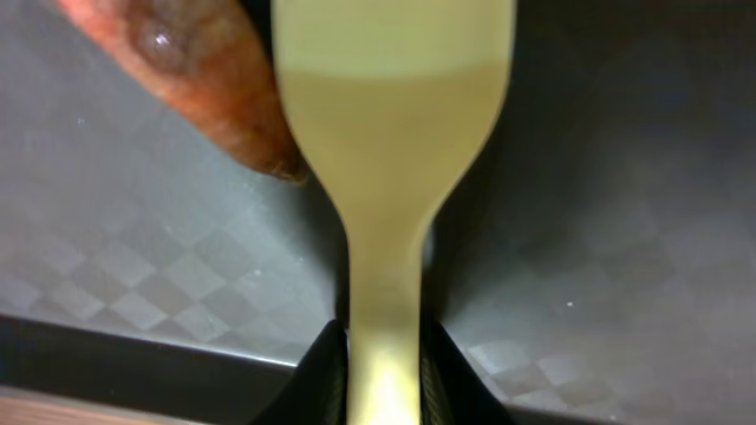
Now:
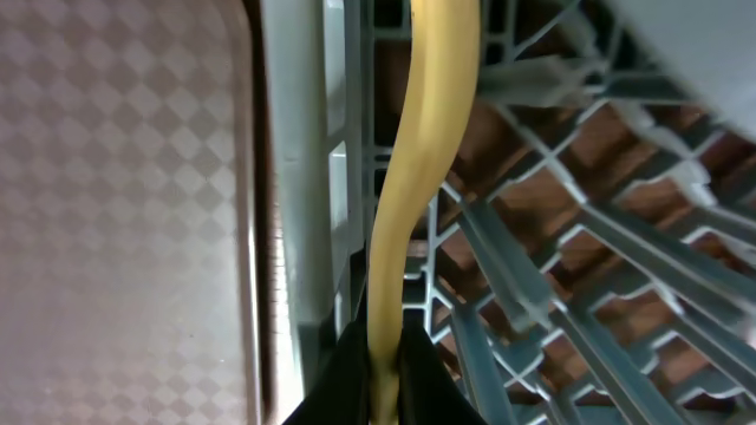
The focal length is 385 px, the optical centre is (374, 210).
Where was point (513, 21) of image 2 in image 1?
out of view
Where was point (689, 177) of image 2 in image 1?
out of view
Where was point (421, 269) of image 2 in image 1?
out of view
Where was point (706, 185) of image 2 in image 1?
out of view
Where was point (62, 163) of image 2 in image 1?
out of view
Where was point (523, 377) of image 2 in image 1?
out of view
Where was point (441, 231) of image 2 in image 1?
out of view
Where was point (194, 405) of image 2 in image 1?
out of view
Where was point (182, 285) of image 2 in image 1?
out of view
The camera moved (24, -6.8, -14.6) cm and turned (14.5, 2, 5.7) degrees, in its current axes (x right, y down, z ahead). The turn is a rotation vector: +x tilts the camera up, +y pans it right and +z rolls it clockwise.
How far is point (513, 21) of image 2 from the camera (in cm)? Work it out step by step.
Same point in image 1: out of view, so can't triangulate
Depth ~ 14.9 cm
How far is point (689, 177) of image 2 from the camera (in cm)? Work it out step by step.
Same point in image 1: out of view, so can't triangulate
Depth ~ 16.6 cm
